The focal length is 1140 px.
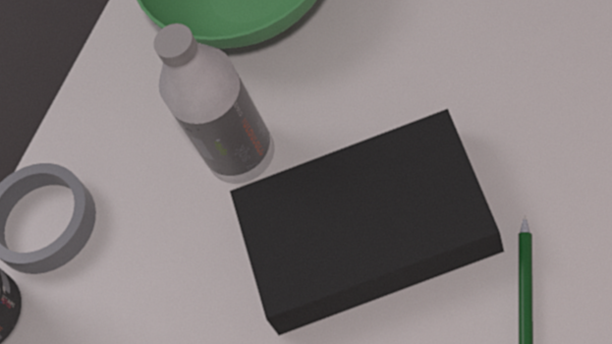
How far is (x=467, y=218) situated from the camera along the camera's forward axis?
0.875 metres

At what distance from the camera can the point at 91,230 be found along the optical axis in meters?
0.997

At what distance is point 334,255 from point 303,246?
1.07 inches

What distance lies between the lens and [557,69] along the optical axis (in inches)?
37.85

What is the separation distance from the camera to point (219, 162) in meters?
0.952

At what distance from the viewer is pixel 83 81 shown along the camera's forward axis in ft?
3.536

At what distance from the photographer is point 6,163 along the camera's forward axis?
1.534m

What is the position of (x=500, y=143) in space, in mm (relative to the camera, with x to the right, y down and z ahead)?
(162, -24, 942)

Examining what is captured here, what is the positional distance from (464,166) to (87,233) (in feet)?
1.090

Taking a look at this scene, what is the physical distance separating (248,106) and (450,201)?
18.0 cm

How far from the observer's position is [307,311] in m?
0.886

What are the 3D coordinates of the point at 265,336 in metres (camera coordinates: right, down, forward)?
(-0.032, 0.132, 0.913)

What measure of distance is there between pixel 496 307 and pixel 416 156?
0.443ft

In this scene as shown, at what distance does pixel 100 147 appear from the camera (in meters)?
1.037
